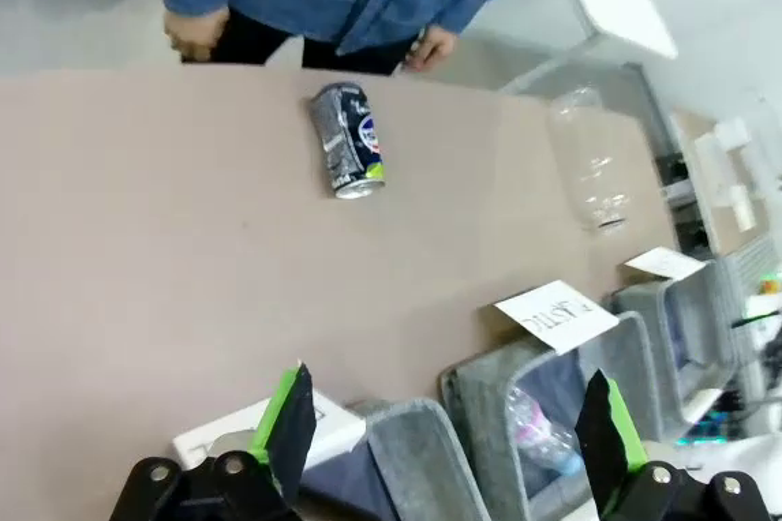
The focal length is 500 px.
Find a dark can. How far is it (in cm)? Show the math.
Position in the image: (350, 139)
Edge pixels: (321, 146), (376, 134)
Apparent size = sqrt((376 - 321)^2 + (146 - 134)^2) = 56 px
True size ≈ 5.7 cm
Depth = focal length * true size / apparent size = 500 * 5.7 / 56 = 50.9 cm
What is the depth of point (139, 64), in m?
1.171
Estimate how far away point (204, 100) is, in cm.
43.6
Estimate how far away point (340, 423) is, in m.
0.362
